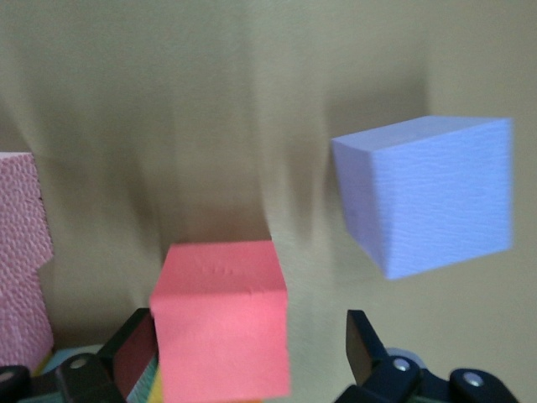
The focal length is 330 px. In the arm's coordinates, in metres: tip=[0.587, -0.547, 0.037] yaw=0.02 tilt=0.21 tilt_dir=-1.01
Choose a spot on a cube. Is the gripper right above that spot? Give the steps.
Cube: at (424, 180)
Spot straight below the gripper: (250, 328)
Error right in the picture: about 0.074 m
Error up in the picture: about 0.077 m
Picture right, in the arm's axes = (cos(yaw), sin(yaw)) = (cos(0.02), sin(0.02)) = (1.000, 0.020)
Picture up, in the arm's axes = (-sin(yaw), cos(yaw)) = (-0.020, 1.000)
Move = error right * picture right + error up * picture up = 0.074 * (1.000, 0.020) + 0.077 * (-0.020, 1.000) = (0.072, 0.078) m
Goal = tip + move = (0.587, -0.547) + (0.072, 0.078) = (0.659, -0.469) m
Distance to move = sqrt(0.072^2 + 0.078^2) = 0.106 m
Lined up (within 0.02 m)? 0.106 >= 0.02, so no
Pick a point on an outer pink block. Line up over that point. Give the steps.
Outer pink block: at (25, 238)
Spot straight below the gripper: (250, 328)
Error right in the picture: about -0.112 m
Error up in the picture: about 0.045 m
Picture right, in the arm's axes = (cos(yaw), sin(yaw)) = (cos(0.02), sin(0.02)) = (1.000, 0.020)
Picture up, in the arm's axes = (-sin(yaw), cos(yaw)) = (-0.020, 1.000)
Move = error right * picture right + error up * picture up = -0.112 * (1.000, 0.020) + 0.045 * (-0.020, 1.000) = (-0.113, 0.043) m
Goal = tip + move = (0.587, -0.547) + (-0.113, 0.043) = (0.474, -0.504) m
Distance to move = sqrt((-0.113)^2 + 0.043^2) = 0.121 m
Lined up before moving (within 0.02 m)? 0.121 >= 0.02, so no
